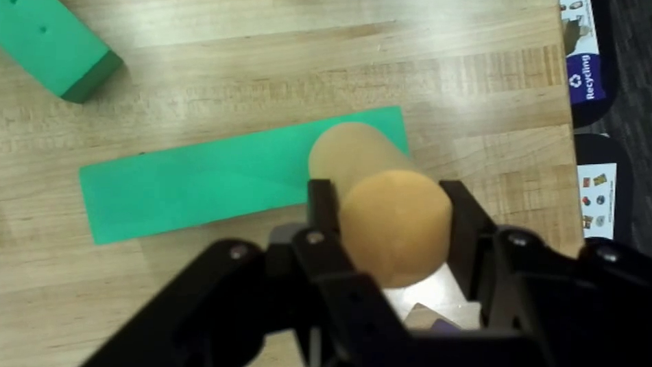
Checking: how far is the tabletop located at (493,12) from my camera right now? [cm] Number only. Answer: 32.6
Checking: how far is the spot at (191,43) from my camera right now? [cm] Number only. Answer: 29.3
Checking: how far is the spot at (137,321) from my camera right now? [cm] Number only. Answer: 9.3
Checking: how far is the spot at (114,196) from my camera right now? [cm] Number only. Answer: 22.0
